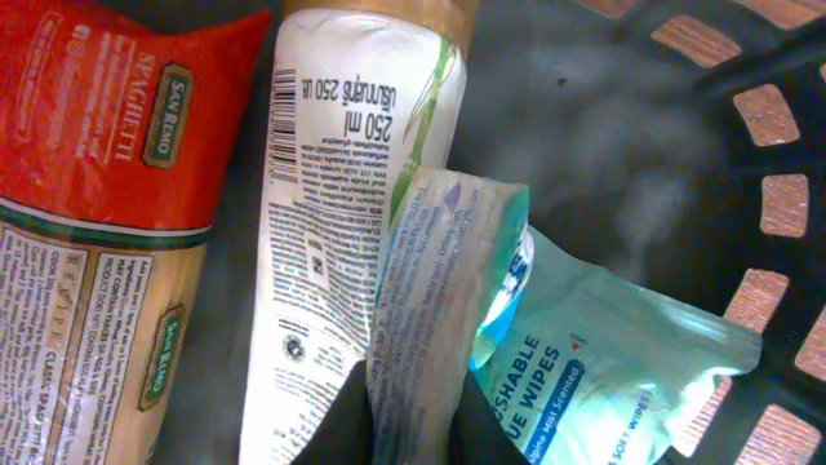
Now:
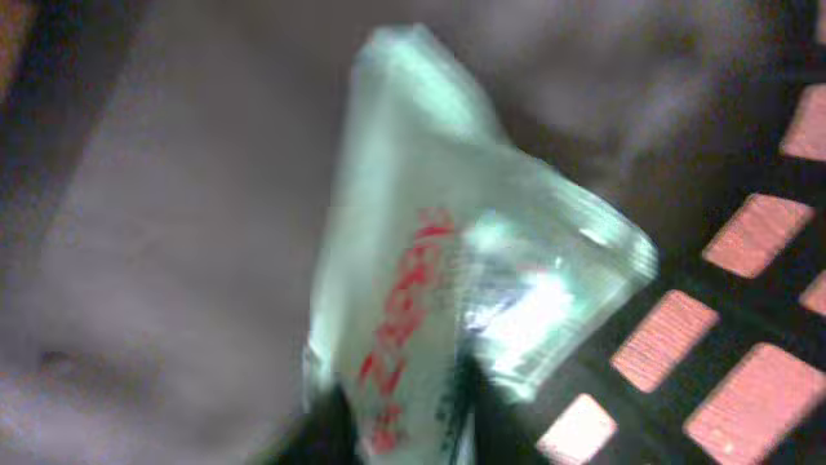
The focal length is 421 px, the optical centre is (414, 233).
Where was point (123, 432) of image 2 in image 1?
out of view
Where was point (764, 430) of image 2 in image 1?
out of view
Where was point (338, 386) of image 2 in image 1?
on the gripper
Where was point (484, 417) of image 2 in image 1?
on the gripper
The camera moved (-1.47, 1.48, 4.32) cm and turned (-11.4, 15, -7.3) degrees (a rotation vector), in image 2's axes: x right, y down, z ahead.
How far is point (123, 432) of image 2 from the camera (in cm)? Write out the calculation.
Same point in image 1: out of view, so can't triangulate
Depth by eye: about 11.1 cm
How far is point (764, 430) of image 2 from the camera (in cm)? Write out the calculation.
Same point in image 1: out of view, so can't triangulate
Depth by eye: about 20.5 cm
